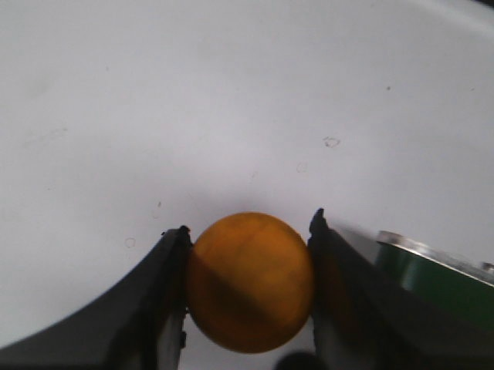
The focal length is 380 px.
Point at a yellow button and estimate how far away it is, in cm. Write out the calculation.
Pixel: (250, 281)
Edges: (250, 212), (250, 353)
Size in the image = 353 - 212 = 141 px
Actual size ≈ 4.1 cm
Depth = focal length × actual size / size in the image = 380 × 4.1 / 141 = 11.0 cm
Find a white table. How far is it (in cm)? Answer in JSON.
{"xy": [232, 92], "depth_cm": 22.3}
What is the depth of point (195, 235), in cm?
21.2
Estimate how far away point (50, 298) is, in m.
0.204
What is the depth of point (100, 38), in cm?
22.4
